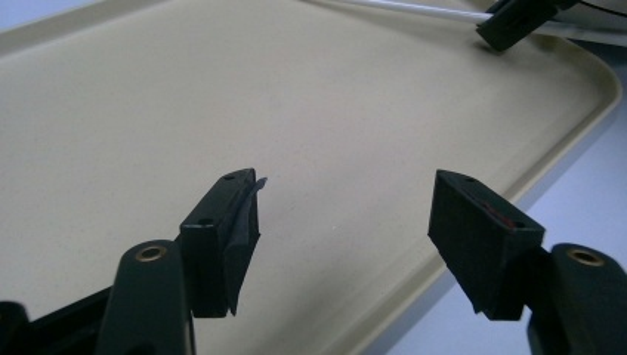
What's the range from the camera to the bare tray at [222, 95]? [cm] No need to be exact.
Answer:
23 centimeters
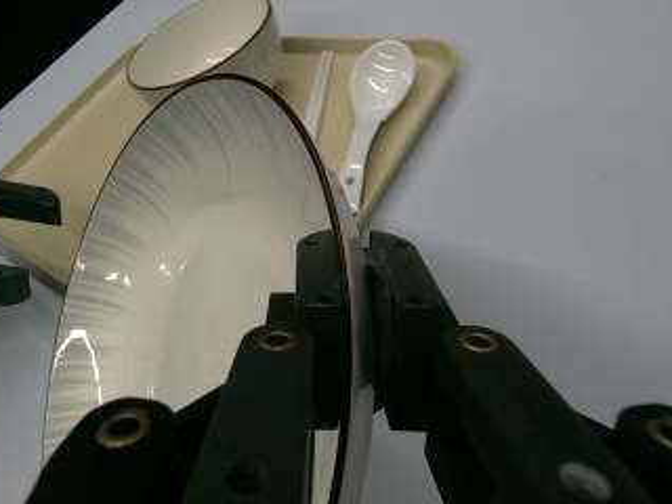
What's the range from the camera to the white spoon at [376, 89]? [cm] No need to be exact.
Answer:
32 centimeters
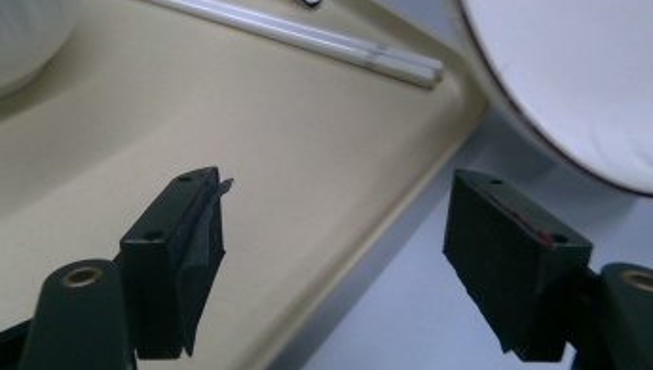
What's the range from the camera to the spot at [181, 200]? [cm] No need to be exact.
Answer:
8 centimeters
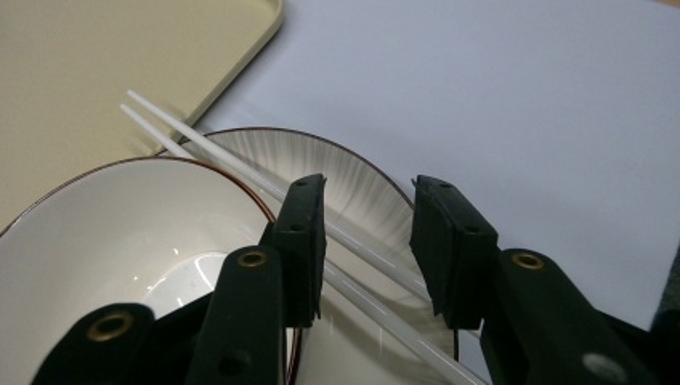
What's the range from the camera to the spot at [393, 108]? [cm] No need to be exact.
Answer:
24 centimeters
